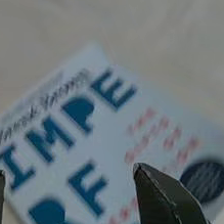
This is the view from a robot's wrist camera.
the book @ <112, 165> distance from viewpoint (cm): 29.8
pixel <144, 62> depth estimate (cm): 41.2
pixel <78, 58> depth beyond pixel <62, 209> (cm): 7.9
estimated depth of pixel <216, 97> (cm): 37.9
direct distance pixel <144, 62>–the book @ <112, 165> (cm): 14.5
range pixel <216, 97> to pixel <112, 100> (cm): 9.9
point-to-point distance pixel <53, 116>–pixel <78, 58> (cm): 6.1
